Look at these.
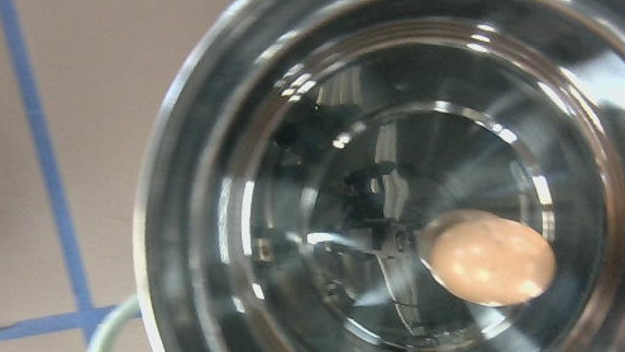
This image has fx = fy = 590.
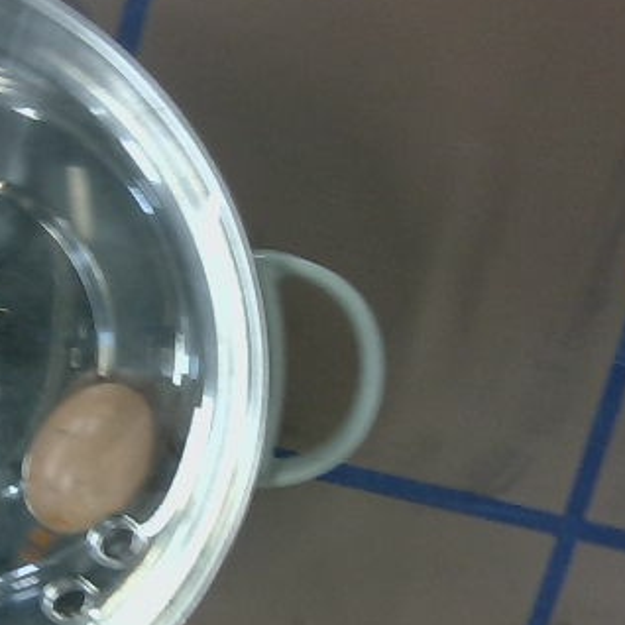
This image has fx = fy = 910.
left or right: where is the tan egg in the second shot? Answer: Left.
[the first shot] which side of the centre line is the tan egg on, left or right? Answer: Right.
